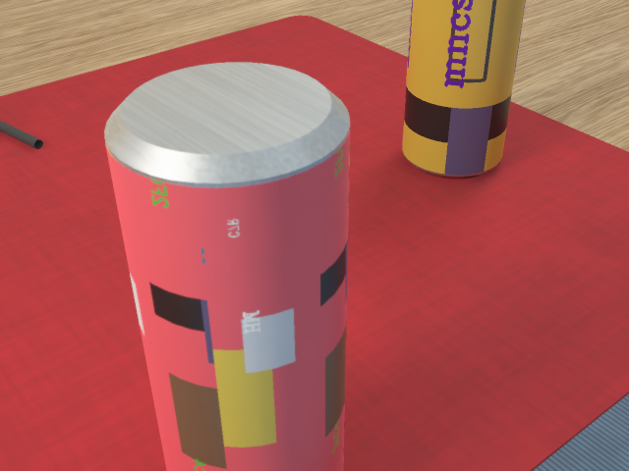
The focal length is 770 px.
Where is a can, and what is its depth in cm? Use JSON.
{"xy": [238, 262], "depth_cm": 15.7}
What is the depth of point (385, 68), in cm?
51.4
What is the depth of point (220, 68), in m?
0.181
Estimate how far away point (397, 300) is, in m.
0.318
